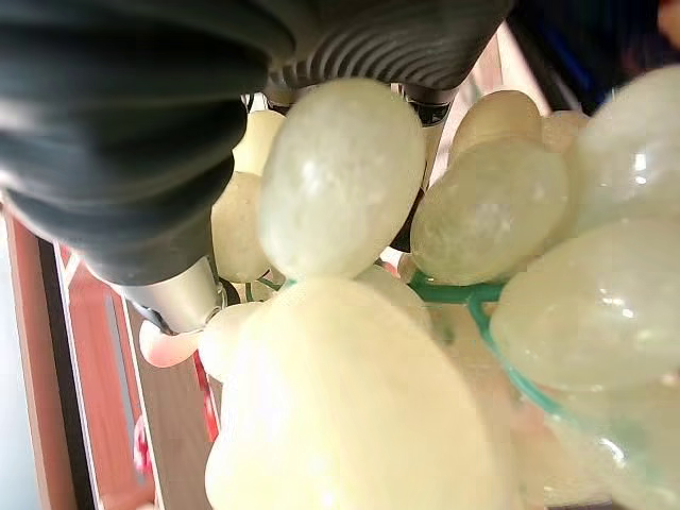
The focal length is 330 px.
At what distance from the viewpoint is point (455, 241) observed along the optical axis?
76 millimetres

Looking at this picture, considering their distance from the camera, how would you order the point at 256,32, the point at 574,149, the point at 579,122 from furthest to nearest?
the point at 579,122
the point at 574,149
the point at 256,32

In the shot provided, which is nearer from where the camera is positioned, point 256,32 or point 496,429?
point 256,32

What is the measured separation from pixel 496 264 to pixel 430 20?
47mm

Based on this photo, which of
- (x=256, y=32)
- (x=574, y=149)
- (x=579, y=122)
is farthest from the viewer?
(x=579, y=122)

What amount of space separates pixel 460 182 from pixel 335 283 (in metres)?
0.03

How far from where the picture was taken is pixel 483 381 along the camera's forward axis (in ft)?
0.24

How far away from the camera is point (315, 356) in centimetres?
6.5

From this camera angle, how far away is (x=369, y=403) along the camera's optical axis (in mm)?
63

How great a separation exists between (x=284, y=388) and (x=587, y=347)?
0.183 ft

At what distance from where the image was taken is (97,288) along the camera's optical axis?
0.67m

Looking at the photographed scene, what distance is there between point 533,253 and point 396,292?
1.15 inches

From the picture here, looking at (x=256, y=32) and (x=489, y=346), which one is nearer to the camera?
(x=256, y=32)

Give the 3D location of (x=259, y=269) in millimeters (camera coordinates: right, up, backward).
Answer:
(-17, 1, -89)

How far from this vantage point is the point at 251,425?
71 mm

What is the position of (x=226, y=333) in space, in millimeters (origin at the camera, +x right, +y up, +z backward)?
(-25, -15, -86)

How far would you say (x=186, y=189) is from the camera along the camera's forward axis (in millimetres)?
59

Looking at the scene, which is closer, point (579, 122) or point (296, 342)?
point (296, 342)

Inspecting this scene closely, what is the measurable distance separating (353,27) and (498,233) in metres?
0.05

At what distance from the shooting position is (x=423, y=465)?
0.06m

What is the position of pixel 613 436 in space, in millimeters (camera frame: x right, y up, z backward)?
(50, -28, -59)

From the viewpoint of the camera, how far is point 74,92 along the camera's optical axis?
0.04 metres

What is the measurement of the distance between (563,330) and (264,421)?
6.0 centimetres
